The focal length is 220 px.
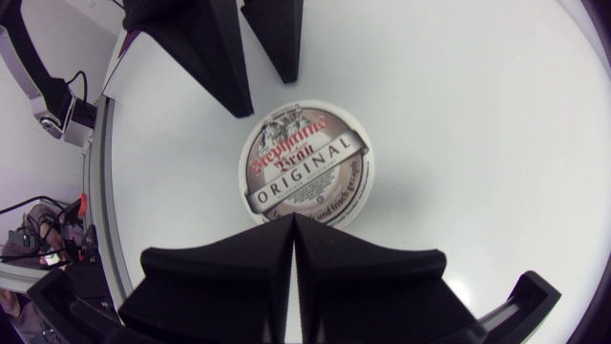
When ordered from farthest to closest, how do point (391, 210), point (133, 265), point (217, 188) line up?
point (133, 265) > point (217, 188) > point (391, 210)

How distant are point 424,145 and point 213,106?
18.5 cm

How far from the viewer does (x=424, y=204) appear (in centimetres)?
11.9

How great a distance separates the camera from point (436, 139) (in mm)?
124

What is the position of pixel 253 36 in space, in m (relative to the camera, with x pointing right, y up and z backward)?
(-0.048, 0.134, -0.205)

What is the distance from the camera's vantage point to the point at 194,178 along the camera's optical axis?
184 mm

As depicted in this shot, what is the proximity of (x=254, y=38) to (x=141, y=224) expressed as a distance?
0.812 feet

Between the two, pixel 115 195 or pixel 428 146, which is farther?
pixel 115 195

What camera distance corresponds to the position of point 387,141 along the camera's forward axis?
0.446ft

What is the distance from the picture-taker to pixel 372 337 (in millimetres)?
31

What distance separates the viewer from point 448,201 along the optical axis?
0.372ft

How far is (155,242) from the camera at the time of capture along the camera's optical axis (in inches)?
7.36

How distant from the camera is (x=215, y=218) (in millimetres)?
166

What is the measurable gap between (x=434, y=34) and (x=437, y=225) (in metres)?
0.157

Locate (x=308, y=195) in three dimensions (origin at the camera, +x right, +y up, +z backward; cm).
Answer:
(0.8, -2.3, -14.5)

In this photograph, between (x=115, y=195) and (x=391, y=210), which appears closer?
(x=391, y=210)

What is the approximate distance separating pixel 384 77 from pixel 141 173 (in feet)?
0.917

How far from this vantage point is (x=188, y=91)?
0.220m

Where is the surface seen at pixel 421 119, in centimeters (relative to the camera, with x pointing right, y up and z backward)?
(8.5, 2.8, -13.0)

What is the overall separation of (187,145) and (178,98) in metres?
0.072

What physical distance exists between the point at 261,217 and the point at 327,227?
0.070 metres

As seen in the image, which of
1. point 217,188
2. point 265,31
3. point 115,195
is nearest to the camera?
point 265,31

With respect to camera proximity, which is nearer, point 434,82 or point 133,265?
point 434,82
